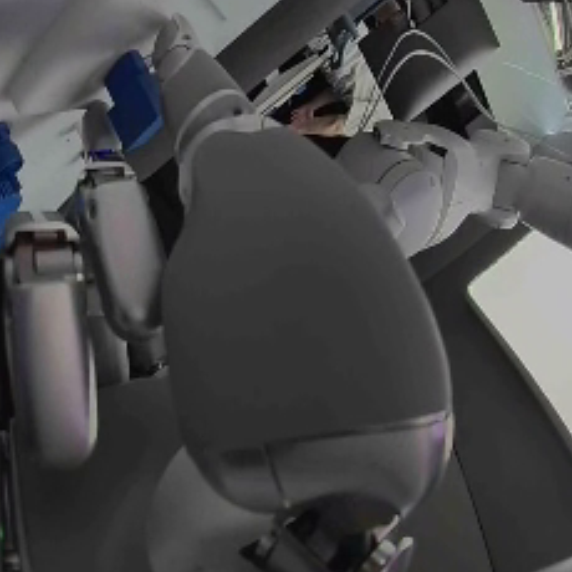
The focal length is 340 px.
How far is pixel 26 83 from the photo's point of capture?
0.071m

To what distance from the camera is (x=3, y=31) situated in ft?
0.170

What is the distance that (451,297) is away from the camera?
2.510 m

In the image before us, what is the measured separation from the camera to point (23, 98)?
74 millimetres

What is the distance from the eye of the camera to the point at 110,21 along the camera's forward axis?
76 mm

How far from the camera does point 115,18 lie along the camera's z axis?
0.251ft

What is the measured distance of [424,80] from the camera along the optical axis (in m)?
1.215

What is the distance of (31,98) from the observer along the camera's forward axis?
75 mm

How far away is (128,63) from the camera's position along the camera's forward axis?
0.330ft
